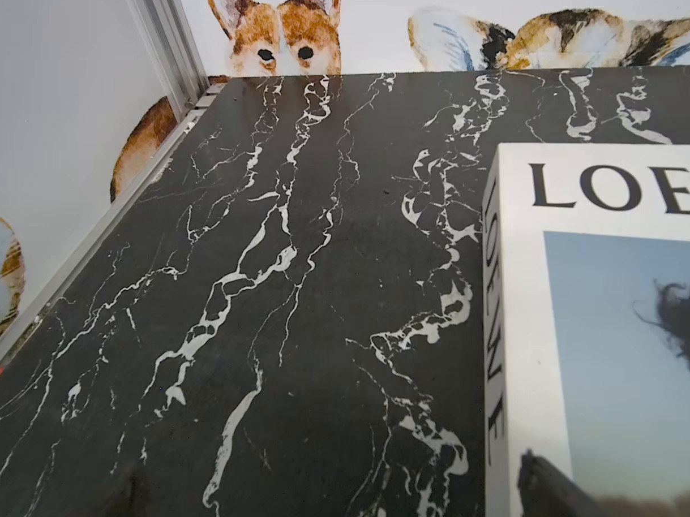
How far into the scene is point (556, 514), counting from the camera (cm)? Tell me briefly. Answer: About 6.7 cm from the camera.
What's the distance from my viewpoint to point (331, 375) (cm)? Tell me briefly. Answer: Roughly 18.4 cm.
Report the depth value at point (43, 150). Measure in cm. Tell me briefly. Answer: That's 29.2 cm.
